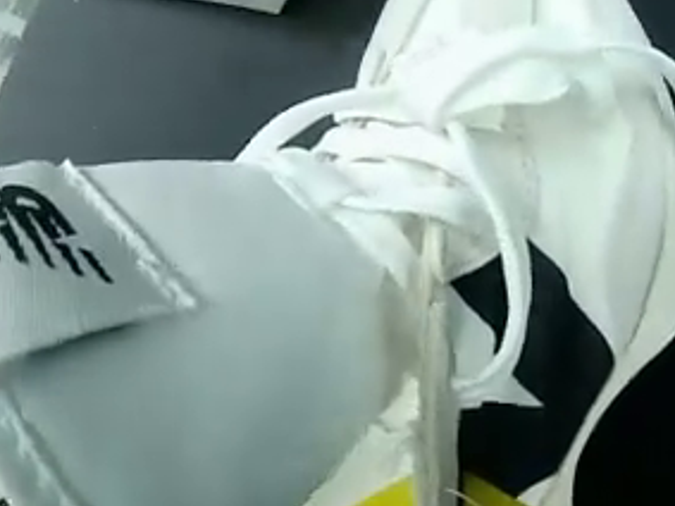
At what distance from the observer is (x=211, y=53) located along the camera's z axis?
0.989 ft

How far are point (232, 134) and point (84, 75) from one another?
0.658 ft

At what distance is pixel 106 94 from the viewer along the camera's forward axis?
35.4cm

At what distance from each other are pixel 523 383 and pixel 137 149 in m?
0.284

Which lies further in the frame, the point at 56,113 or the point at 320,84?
the point at 56,113

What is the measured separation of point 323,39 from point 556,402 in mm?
220

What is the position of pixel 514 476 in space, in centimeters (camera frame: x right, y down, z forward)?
(7.6, 10.0, 19.9)

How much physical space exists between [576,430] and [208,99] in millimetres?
273

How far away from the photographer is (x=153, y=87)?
0.325m

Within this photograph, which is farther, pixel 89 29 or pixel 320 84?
pixel 89 29

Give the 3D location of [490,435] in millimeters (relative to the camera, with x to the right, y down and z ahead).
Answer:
(66, 81, 207)

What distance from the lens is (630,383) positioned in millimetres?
179

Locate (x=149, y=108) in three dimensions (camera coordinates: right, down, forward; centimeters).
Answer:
(-13.4, -10.0, 32.5)

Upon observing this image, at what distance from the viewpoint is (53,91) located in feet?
1.314

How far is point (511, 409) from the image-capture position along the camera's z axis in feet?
0.664

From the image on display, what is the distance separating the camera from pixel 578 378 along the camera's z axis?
19.0 cm

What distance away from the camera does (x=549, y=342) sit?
197mm

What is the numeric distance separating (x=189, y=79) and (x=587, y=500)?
328mm

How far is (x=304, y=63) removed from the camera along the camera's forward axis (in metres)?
0.267

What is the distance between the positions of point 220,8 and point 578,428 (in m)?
0.321
